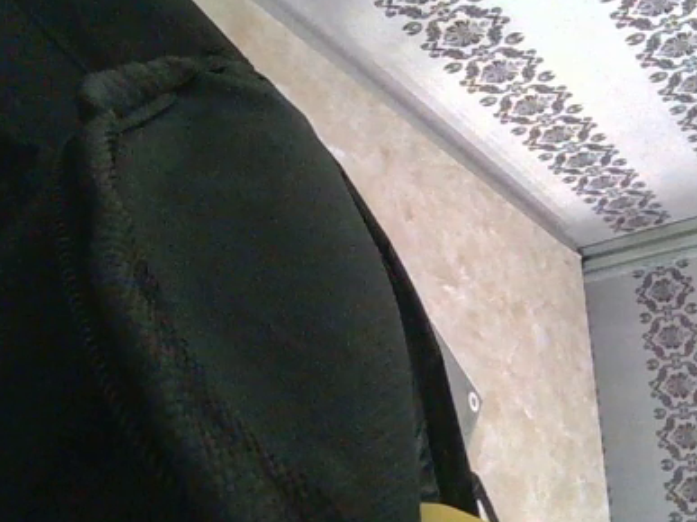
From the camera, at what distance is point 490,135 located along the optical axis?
67.6cm

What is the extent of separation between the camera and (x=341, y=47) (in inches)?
21.53

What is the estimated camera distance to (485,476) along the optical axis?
54.7cm

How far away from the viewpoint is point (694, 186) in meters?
0.759

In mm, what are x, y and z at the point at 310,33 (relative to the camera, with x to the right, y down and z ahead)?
(-27, -167, 527)

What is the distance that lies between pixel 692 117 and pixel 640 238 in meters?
0.249

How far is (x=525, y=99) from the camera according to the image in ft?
2.048

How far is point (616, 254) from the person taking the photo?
2.906ft

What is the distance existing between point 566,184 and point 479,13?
0.959 feet

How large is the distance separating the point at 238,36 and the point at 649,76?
0.355 meters

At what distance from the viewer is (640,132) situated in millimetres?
668

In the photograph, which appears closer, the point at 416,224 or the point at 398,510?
the point at 398,510

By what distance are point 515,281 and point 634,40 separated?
24.4 cm

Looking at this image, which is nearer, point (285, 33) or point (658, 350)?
point (285, 33)

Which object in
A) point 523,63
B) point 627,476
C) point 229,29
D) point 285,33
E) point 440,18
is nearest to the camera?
point 229,29

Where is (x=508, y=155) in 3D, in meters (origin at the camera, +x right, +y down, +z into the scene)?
(0.162, -0.106, 0.706)

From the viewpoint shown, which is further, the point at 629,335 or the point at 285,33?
the point at 629,335

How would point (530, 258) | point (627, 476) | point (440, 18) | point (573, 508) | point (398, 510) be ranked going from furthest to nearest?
point (627, 476), point (530, 258), point (573, 508), point (440, 18), point (398, 510)

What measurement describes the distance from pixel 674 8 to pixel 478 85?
0.164 metres

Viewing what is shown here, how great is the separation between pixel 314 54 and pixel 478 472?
33.5cm

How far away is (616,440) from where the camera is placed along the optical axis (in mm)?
835

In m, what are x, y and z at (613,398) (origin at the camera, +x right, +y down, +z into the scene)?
(0.329, 0.171, 0.853)

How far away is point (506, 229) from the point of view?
0.694 meters
